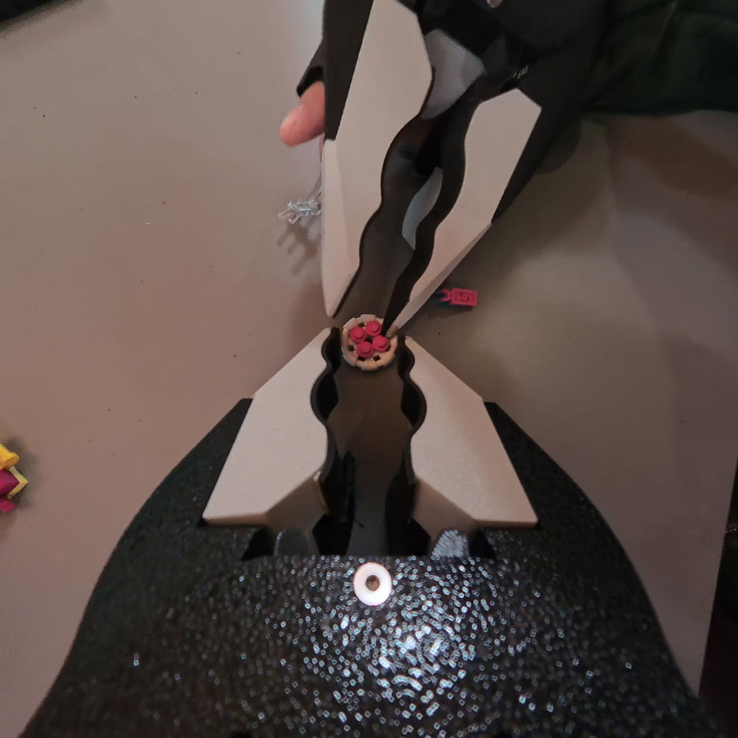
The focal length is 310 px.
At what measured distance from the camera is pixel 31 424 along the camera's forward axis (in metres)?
0.136

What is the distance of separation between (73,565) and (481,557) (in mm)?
154

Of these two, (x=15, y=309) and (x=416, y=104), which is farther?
(x=15, y=309)

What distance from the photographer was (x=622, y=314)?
16.7cm

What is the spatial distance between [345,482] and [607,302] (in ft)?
0.548

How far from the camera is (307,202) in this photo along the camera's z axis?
0.180 meters

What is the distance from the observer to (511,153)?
11.8 centimetres

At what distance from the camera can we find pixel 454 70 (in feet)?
0.403

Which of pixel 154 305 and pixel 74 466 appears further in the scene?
pixel 154 305

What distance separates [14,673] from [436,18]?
0.266m

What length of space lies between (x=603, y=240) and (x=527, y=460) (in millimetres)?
175

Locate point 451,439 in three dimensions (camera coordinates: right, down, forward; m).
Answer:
(0.022, 0.018, 0.081)

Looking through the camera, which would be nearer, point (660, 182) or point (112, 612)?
point (112, 612)

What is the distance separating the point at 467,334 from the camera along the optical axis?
0.160 m

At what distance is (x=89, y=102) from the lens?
19.9 centimetres

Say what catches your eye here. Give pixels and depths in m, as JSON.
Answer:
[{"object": "beige table", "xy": [160, 239], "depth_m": 0.170}]

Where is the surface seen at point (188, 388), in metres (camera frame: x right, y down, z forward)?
(-0.084, 0.009, 0.145)

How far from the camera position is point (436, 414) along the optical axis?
89 millimetres
